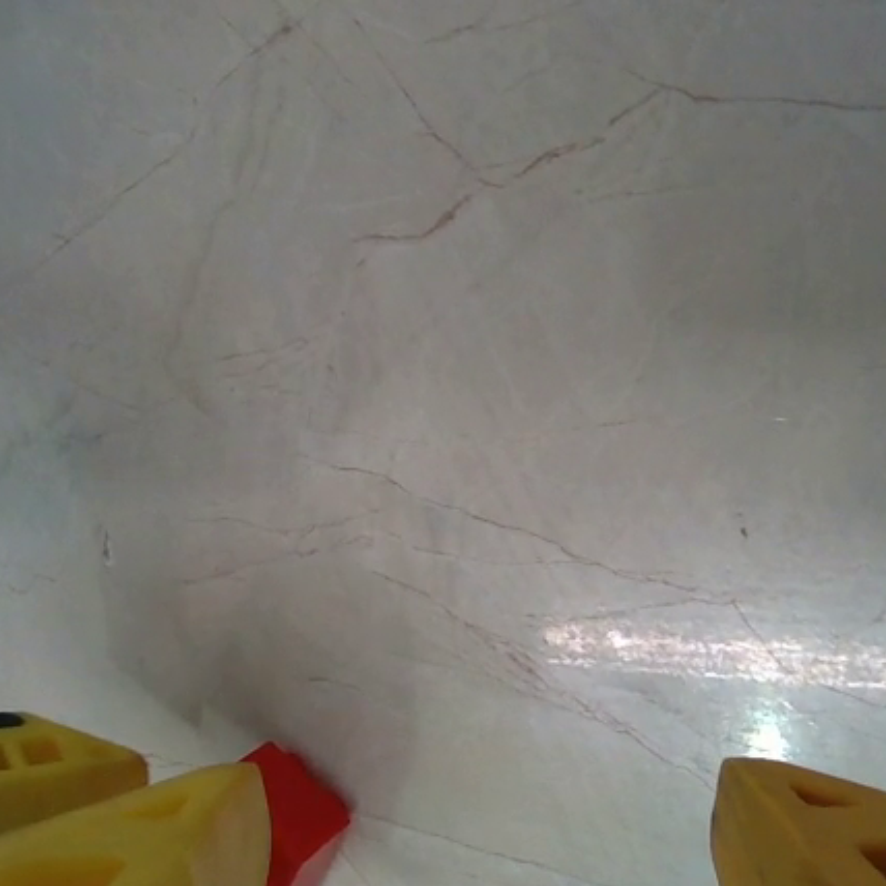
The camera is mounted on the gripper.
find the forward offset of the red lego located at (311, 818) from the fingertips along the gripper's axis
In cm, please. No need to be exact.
8 cm.
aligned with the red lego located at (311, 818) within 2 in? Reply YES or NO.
NO.
